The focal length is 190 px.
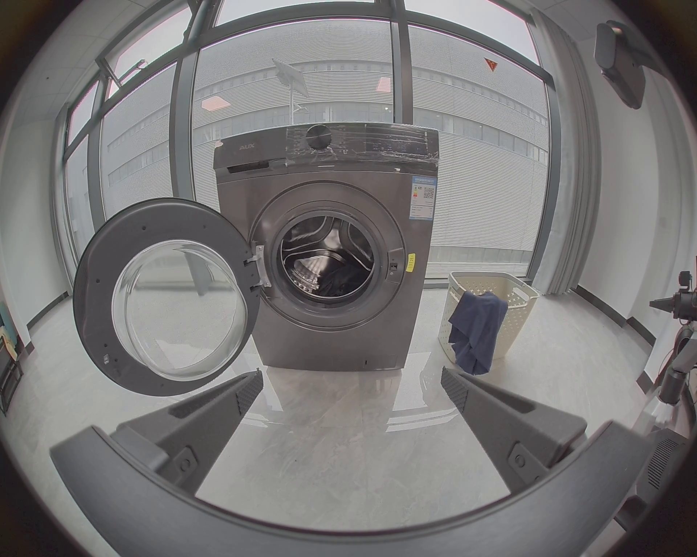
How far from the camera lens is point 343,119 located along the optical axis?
95.0cm

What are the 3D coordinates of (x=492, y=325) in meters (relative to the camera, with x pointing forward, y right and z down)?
(0.543, 0.497, 0.166)

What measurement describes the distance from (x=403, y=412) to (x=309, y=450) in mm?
332

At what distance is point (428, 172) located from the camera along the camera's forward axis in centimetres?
40.9

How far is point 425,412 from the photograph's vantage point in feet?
1.788

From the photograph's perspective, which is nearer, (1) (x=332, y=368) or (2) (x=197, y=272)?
(2) (x=197, y=272)

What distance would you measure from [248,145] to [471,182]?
1.395 metres

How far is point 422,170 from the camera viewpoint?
40.6 centimetres

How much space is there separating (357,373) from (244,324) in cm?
51.8

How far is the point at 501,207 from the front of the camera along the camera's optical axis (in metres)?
1.188

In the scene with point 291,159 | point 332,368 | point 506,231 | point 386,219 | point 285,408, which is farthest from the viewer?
point 506,231

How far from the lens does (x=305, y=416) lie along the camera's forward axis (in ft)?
1.791

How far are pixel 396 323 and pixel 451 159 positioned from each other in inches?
46.60

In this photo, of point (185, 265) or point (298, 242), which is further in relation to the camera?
point (298, 242)

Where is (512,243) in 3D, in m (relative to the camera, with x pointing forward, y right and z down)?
(1.320, 1.438, -0.302)

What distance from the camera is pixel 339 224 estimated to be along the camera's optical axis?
29.09 inches

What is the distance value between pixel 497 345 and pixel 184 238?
1.110m

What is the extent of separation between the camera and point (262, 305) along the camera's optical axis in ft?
1.904

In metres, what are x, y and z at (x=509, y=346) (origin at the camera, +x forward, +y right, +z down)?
(0.679, 0.746, 0.318)

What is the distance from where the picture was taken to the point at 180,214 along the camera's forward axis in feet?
0.931

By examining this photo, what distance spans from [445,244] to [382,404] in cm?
117.8

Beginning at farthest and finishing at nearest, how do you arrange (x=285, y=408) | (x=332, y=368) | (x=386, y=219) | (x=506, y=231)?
(x=506, y=231) > (x=332, y=368) > (x=285, y=408) > (x=386, y=219)

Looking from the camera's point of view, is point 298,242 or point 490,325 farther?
point 298,242
